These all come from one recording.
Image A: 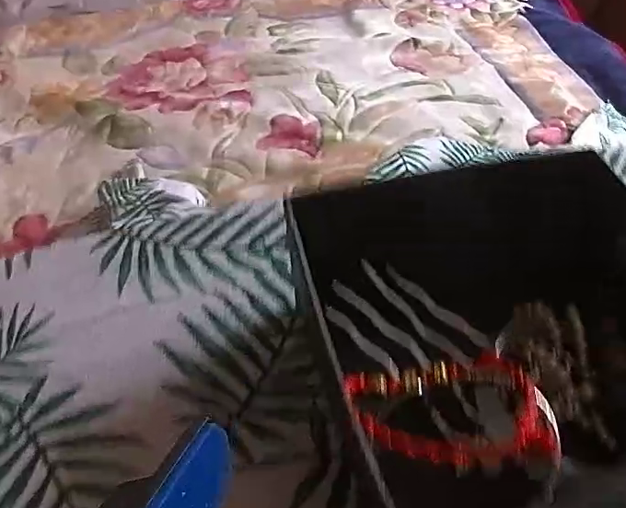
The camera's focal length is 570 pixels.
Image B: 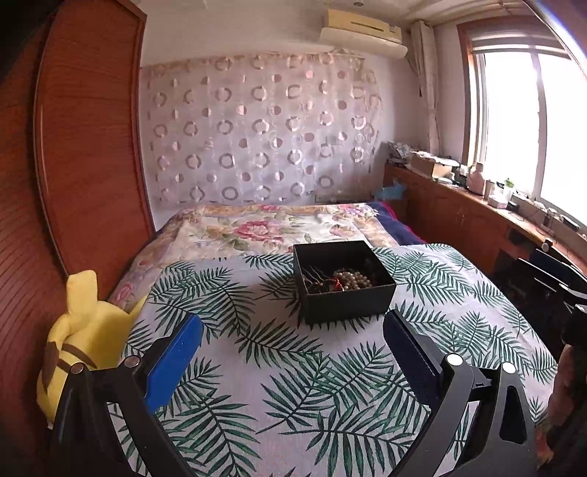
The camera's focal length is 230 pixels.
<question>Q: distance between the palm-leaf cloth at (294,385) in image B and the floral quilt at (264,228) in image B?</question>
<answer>The real-world distance between the palm-leaf cloth at (294,385) in image B and the floral quilt at (264,228) in image B is approximately 1.080 meters.</answer>
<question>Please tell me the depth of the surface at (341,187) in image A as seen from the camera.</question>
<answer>The camera is separated from the surface at (341,187) in image A by 0.195 meters.</answer>
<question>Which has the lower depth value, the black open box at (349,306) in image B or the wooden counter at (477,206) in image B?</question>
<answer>Comparing the black open box at (349,306) in image B with the wooden counter at (477,206) in image B, the nearer to the camera is the black open box.</answer>
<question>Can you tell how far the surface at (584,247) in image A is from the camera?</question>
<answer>In camera coordinates, the surface at (584,247) in image A has a depth of 0.213 meters.</answer>
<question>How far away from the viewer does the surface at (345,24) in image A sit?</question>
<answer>From where the picture was taken, the surface at (345,24) in image A is about 1.099 meters away.</answer>
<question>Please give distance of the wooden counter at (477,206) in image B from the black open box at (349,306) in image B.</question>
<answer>The black open box at (349,306) in image B lies at a distance from the wooden counter at (477,206) in image B of about 1.409 meters.</answer>
